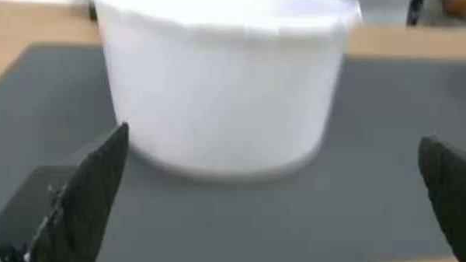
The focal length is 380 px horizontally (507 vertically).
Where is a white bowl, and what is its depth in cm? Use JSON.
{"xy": [224, 60], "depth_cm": 25.2}
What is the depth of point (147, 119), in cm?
28.8
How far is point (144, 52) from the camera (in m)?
0.261
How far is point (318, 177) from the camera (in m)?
0.323
